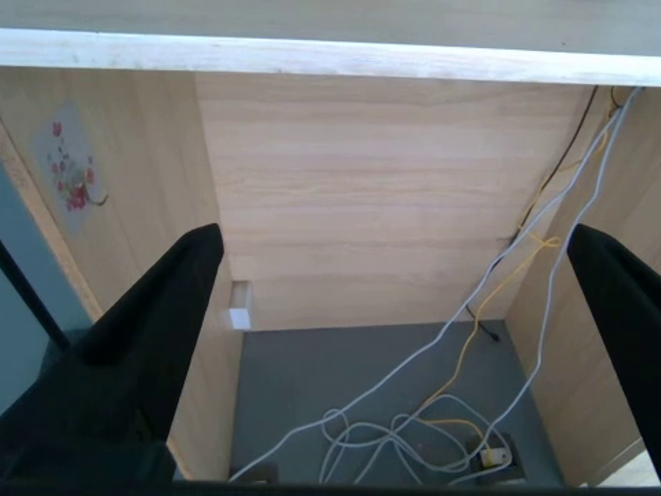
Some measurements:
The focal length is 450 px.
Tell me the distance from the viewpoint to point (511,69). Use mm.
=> approximately 248 mm
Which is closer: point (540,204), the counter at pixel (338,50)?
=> the counter at pixel (338,50)
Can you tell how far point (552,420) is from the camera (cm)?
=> approximately 102.0 cm
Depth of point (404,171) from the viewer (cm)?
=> approximately 87.6 cm
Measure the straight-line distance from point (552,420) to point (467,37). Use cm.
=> approximately 102.2 cm
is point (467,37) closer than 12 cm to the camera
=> nope
